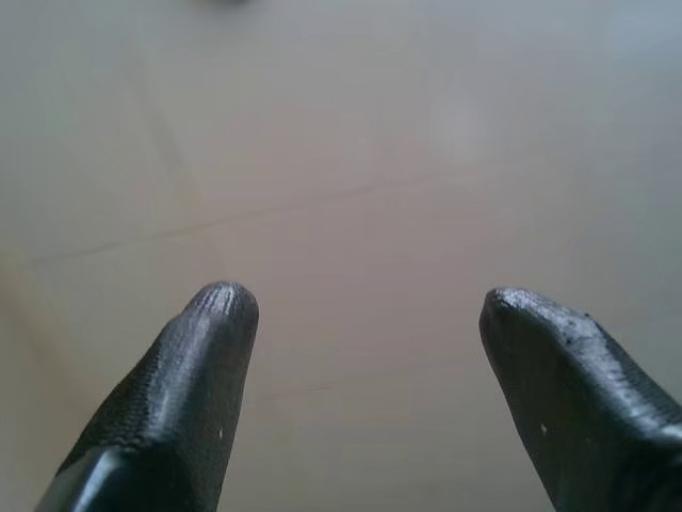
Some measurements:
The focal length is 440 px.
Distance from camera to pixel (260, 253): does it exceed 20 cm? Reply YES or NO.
YES

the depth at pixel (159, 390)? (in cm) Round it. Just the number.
6

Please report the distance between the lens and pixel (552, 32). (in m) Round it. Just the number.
0.38

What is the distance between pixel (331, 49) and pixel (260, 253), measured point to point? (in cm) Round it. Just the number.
21

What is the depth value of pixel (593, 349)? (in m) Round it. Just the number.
0.07

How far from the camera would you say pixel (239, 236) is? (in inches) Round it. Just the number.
17

